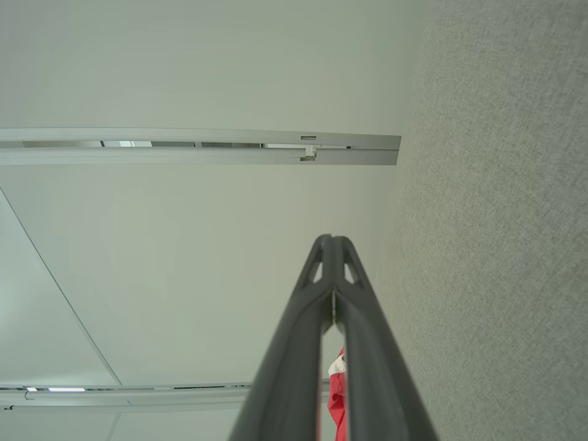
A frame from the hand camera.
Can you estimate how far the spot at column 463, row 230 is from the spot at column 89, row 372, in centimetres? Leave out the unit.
133.0
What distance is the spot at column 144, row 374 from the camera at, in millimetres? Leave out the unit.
1119
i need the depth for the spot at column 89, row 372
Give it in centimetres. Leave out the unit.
110.1
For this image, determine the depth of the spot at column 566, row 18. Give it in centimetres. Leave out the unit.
12.8
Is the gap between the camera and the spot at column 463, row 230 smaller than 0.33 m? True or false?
true
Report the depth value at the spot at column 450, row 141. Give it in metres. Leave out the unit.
0.243
